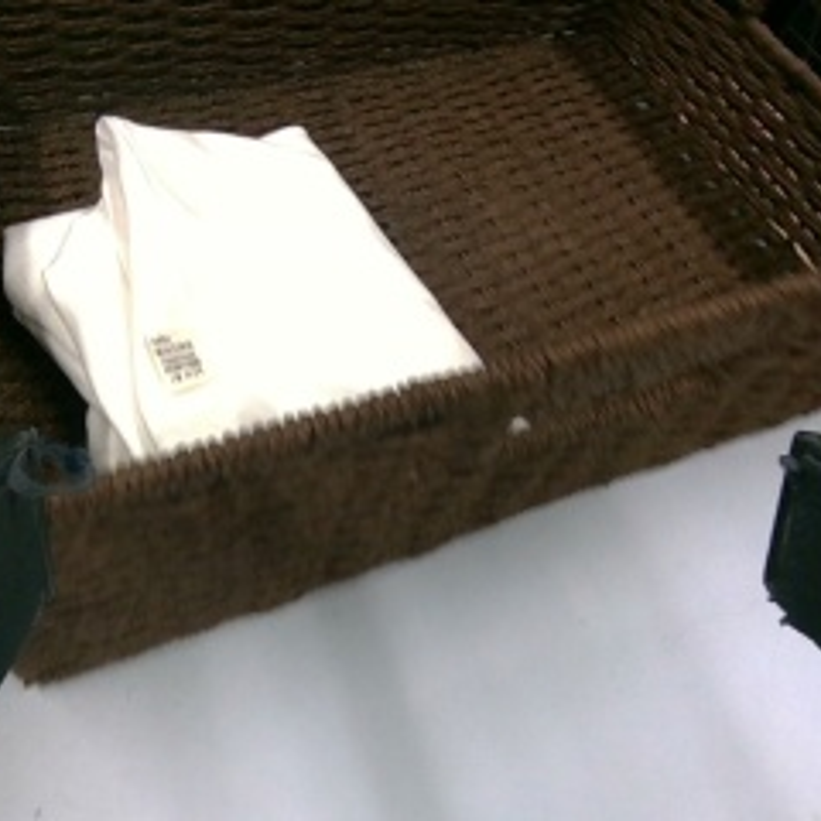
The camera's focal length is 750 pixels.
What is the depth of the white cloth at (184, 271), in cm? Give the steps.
Actual size: about 14.2 cm
Edge pixels: (18, 317), (371, 220)
Size in pixels = sqrt((371 - 18)^2 + (317 - 220)^2) = 366 px
Distance = focal length * actual size / size in pixels = 750 * 14.2 / 366 = 29.1 cm
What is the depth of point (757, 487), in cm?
29.7
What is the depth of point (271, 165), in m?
0.312
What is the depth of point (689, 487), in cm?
29.5
